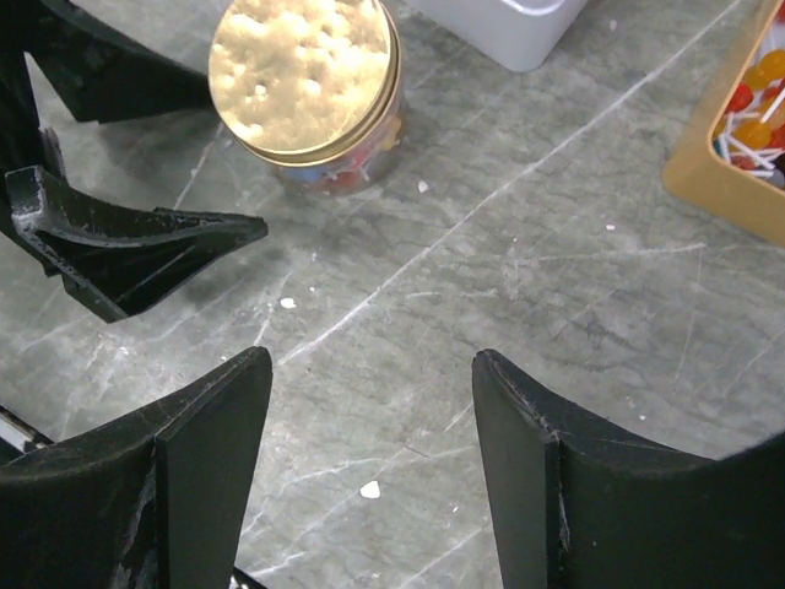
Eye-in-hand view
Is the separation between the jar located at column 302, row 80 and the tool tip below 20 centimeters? Yep.
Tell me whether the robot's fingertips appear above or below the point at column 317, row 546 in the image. Above.
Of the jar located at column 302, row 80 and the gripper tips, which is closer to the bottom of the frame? The gripper tips.
